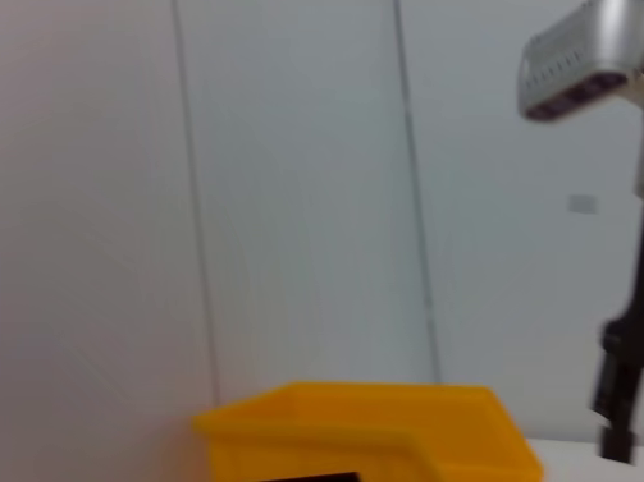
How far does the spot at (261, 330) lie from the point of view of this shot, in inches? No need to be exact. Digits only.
29
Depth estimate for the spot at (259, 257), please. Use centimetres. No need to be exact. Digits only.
74
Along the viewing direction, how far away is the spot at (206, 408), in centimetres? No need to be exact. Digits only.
66
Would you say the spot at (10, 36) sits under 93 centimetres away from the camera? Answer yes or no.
Yes
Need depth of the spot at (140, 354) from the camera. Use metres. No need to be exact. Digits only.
0.60
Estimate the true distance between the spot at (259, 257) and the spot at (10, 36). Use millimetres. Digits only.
301
